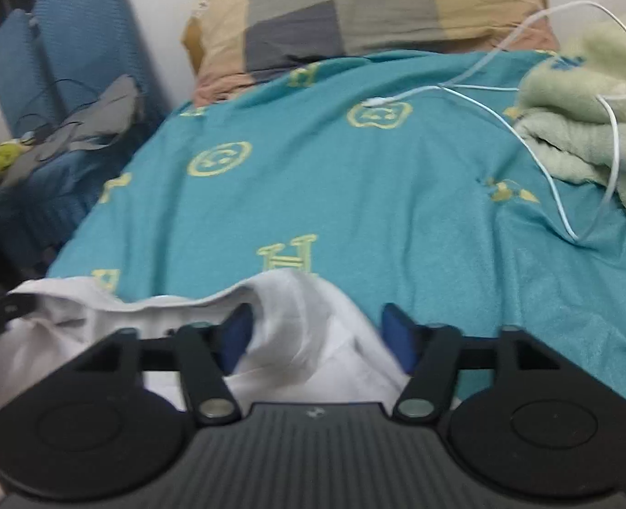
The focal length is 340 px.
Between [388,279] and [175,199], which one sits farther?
[175,199]

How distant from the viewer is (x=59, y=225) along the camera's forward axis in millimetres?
705

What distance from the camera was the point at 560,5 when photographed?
1.640ft

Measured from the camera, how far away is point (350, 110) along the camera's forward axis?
14.34 inches

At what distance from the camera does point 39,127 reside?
0.756 metres

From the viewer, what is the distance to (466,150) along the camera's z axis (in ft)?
0.869

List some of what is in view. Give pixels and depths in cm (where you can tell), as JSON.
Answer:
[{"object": "checked pillow", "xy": [358, 5], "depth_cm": 44.2}, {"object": "pale green blanket", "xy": [596, 129], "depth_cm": 20.9}, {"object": "white cable", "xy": [541, 165]}]

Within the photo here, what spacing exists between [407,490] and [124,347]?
7.4cm

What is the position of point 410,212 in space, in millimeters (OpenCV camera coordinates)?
(68, -29, 229)

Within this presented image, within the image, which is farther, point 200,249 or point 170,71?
point 170,71

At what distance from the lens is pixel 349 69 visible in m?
0.433

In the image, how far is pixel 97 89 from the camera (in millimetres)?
789

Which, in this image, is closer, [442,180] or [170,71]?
[442,180]

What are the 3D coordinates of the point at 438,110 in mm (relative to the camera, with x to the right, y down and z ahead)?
(135, -153, 324)

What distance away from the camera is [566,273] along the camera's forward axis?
0.557 ft

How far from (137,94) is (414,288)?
34.78 inches

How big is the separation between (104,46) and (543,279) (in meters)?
1.116
